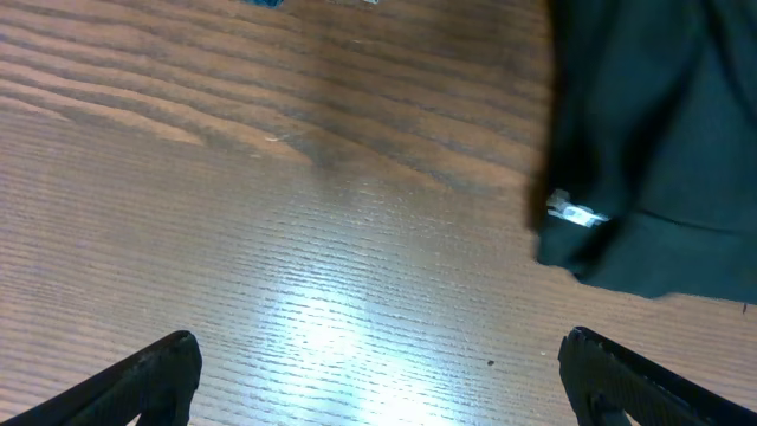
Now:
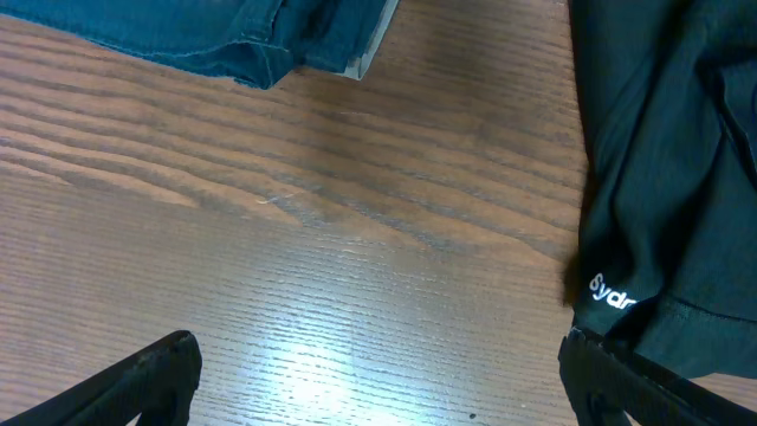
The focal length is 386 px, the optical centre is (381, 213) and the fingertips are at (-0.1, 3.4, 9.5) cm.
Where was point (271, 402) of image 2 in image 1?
[285, 347]
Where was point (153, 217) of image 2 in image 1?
[158, 155]
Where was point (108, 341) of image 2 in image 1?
[119, 284]
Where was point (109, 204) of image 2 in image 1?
[112, 141]
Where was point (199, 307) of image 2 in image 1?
[209, 250]
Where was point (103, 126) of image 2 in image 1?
[100, 56]
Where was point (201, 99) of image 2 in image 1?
[204, 27]
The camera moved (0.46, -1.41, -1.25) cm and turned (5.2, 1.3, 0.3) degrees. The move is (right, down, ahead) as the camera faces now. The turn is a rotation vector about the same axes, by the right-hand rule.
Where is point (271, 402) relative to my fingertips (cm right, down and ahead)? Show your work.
In image 1: (285, 347)
Lens distortion: small, but there's too little parallax to triangulate reliably
Depth ≈ 22.4 cm
Right of the camera ≈ -6.5 cm
Down from the camera ≈ 11.1 cm
From the fingertips = (right, down, depth) − fingertips = (-6.5, 11.1, 22.4) − (-0.1, 3.4, 9.5) = (-6.4, 7.7, 12.9) cm
Would the fingertips close on that exact spot? no
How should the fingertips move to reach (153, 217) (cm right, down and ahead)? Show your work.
In image 1: (158, 155)
Lens distortion: small
Corrected for the turn = (158, 155) rotated by (-5.2, -1.3, -0.3) degrees = (148, 191)
Shift in y = 191 − 217 = -26 px
Pixels from centre = 191 − 213 = -22 px
Depth = (focal length × move down − pixels from centre × move ahead) ÷ shift = (386 × (-1.41) − (-22) × (-1.25)) ÷ (-26) = (-544.26 − 27.5) ÷ (-26) = -571.76 ÷ (-26) = 22.0 cm
Right of the camera ≈ -13.2 cm
Down from the camera ≈ 0.2 cm
From the fingertips = (right, down, depth) − fingertips = (-13.2, 0.2, 22.0) − (-0.1, 3.4, 9.5) = (-13.1, -3.2, 12.5) cm
Would the fingertips close on that exact spot? no
